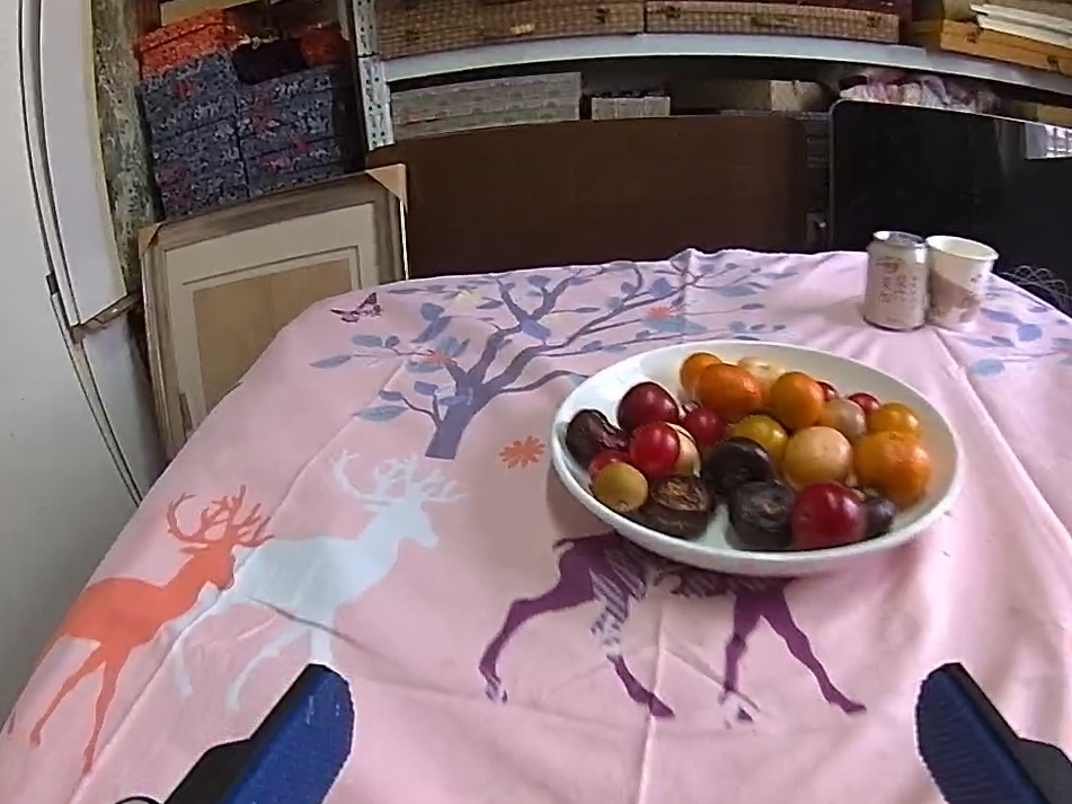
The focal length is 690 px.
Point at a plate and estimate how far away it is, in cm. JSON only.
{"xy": [601, 391], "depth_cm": 48.0}
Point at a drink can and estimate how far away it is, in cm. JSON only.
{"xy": [896, 299], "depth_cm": 63.1}
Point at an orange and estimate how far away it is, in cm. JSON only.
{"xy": [889, 462], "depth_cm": 37.9}
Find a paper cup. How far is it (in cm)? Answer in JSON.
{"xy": [958, 264], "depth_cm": 60.3}
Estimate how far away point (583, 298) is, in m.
0.736
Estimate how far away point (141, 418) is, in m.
1.349
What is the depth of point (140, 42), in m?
1.077
